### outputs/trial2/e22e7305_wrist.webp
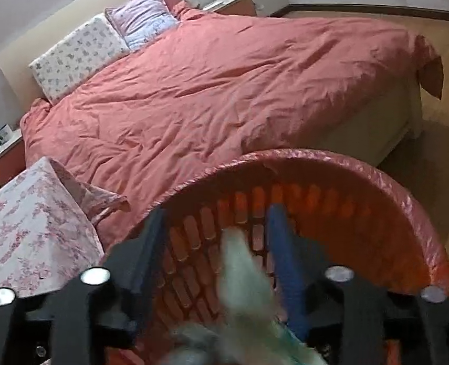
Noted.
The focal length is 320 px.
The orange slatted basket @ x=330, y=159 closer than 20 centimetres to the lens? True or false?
false
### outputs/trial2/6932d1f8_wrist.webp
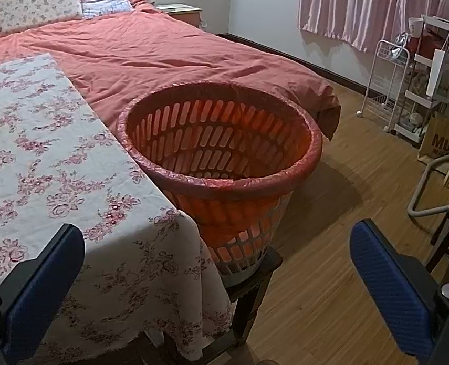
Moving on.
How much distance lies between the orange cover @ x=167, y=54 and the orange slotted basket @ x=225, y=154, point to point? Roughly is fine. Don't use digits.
one hundred centimetres
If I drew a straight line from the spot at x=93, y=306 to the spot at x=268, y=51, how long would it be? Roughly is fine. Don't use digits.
three hundred twenty centimetres
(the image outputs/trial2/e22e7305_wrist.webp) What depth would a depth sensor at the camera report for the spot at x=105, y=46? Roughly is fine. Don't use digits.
two hundred centimetres
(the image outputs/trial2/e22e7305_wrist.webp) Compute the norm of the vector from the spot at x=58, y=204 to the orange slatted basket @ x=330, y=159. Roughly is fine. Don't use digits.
thirty-six centimetres
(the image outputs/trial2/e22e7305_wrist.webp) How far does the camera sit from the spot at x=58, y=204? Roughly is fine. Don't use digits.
forty-two centimetres
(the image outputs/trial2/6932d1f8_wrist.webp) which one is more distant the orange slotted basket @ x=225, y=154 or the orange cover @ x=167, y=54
the orange cover
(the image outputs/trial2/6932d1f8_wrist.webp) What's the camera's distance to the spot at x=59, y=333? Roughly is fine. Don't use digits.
twenty-four centimetres
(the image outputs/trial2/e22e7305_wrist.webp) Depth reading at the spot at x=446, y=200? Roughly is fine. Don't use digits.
ninety centimetres
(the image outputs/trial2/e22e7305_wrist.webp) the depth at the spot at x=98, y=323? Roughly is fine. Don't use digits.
seven centimetres
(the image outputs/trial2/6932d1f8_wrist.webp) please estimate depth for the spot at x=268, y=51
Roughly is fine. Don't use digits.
three hundred six centimetres
